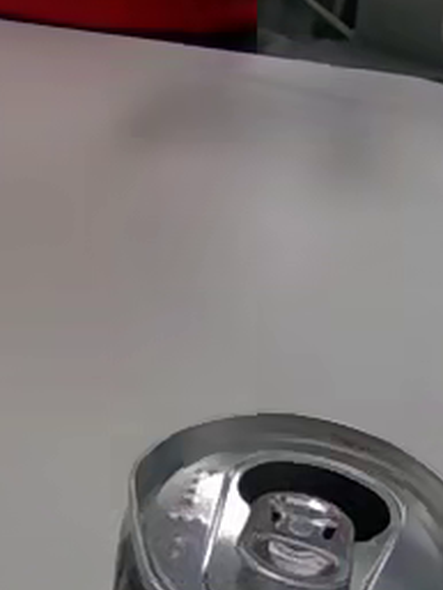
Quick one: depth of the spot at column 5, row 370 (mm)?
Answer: Maybe 347 mm.
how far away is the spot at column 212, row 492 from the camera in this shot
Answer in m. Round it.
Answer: 0.13 m from the camera.
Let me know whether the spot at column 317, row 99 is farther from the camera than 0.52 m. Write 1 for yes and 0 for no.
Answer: 1
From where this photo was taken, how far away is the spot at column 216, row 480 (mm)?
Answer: It's roughly 135 mm from the lens.
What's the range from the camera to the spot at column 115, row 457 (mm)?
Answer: That's 304 mm.
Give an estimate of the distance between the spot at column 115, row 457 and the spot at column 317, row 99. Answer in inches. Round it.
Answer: Somewhere around 20 in.
